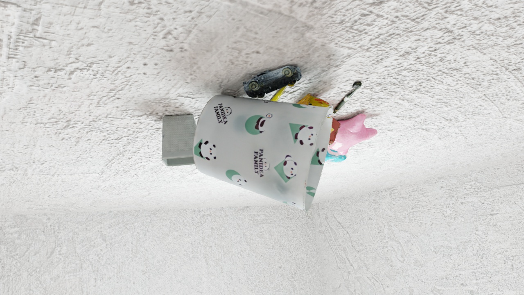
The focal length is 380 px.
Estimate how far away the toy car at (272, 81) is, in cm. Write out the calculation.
Edge pixels: (245, 92), (300, 69)
Physical size ≈ 12.0 cm
Size in the image = sqrt((300 - 245)^2 + (92 - 69)^2) = 60 px
Depth = focal length * physical size / size in the image = 380 * 12.0 / 60 = 76.0 cm
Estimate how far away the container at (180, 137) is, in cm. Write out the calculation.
Edge pixels: (179, 114), (178, 165)
Physical size ≈ 13.0 cm
Size in the image = sqrt((179 - 178)^2 + (165 - 114)^2) = 51 px
Depth = focal length * physical size / size in the image = 380 * 13.0 / 51 = 96.9 cm
